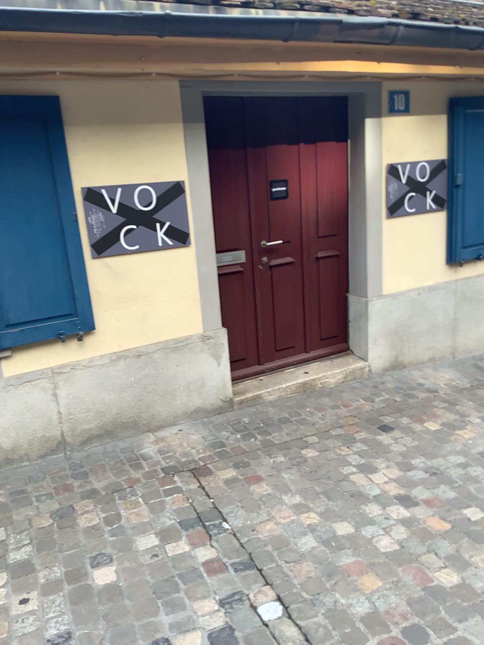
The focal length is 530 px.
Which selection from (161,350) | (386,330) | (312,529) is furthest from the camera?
(386,330)

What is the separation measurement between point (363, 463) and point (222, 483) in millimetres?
785

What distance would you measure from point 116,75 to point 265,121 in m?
1.23

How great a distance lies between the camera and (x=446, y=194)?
4.22 m

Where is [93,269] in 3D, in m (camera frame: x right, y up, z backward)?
(-0.83, 0.26, -3.01)

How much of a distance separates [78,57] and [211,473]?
2.15m

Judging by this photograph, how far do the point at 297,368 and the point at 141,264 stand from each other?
60.9 inches

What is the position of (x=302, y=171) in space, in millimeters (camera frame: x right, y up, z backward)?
(442, 1033, -3822)

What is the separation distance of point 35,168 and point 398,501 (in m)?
2.45

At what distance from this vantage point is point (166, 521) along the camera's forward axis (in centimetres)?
244

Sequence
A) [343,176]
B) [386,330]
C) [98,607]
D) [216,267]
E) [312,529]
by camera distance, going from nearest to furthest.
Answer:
[98,607], [312,529], [216,267], [343,176], [386,330]

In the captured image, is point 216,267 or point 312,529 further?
point 216,267

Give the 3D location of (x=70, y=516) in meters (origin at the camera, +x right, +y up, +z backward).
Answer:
(-0.80, -0.95, -2.51)

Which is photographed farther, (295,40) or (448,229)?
(448,229)

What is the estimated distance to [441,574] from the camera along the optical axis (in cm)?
208

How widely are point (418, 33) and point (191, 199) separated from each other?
1.72 meters

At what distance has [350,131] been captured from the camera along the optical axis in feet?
12.4

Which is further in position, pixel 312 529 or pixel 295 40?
pixel 295 40

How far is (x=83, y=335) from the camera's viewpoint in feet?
9.96

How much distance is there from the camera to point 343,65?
3.10 metres

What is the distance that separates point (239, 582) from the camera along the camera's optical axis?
207cm

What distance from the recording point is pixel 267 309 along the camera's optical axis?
12.9 ft

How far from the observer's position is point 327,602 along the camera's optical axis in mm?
1965
